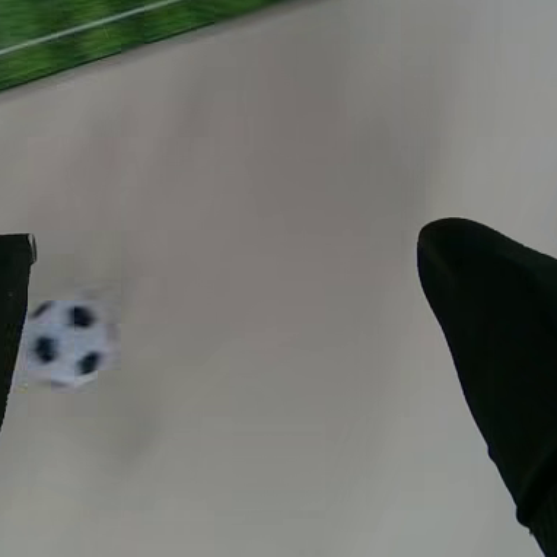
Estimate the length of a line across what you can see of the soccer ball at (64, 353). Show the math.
Real size: about 2.2 cm
Endpoints: (57, 386), (78, 300)
Size in the image = sqrt((78 - 57)^2 + (386 - 300)^2) = 89 px
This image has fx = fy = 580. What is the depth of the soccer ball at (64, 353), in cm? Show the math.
Distance from the camera = focal length * real size / size in the image = 580 * 2.2 / 89 = 14.3 cm
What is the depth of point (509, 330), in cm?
7.5
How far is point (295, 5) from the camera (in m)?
0.207
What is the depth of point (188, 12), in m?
0.205
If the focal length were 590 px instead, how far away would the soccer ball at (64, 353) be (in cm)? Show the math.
Distance from the camera = focal length * real size / size in the image = 590 * 2.2 / 89 = 14.6 cm
